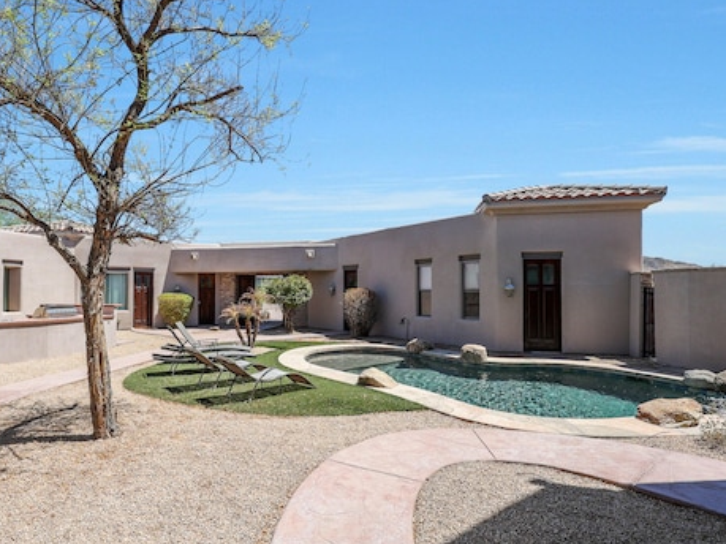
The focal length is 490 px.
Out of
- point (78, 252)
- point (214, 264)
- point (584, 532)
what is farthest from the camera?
point (214, 264)

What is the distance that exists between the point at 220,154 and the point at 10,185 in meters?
2.53

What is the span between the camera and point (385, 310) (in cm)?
1834

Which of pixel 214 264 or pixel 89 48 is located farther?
pixel 214 264

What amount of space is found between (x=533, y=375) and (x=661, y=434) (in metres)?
5.15

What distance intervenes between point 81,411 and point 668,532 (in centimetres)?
726

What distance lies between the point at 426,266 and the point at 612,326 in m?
5.67

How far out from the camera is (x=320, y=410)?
7.30m

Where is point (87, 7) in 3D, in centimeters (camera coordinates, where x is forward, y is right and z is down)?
(564, -333, -320)

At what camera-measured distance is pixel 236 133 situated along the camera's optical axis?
6677mm

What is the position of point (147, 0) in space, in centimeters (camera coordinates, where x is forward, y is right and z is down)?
(597, -272, -342)

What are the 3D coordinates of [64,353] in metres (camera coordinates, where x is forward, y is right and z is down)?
(12.73, -8.31, 2.27)

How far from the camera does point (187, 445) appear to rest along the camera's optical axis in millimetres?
5570

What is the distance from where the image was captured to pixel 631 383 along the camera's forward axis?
10.9m

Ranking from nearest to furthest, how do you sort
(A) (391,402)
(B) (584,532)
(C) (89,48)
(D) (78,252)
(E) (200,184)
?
1. (B) (584,532)
2. (C) (89,48)
3. (E) (200,184)
4. (A) (391,402)
5. (D) (78,252)

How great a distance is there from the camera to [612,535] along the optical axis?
3.72 meters

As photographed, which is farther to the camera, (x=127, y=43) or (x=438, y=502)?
(x=127, y=43)

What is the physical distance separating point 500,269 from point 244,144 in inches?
372

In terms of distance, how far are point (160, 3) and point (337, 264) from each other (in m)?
15.2

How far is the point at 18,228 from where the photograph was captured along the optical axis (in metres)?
17.9

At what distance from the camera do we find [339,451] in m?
5.44

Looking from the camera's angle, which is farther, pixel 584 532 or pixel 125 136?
pixel 125 136

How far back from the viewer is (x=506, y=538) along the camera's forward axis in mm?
3612
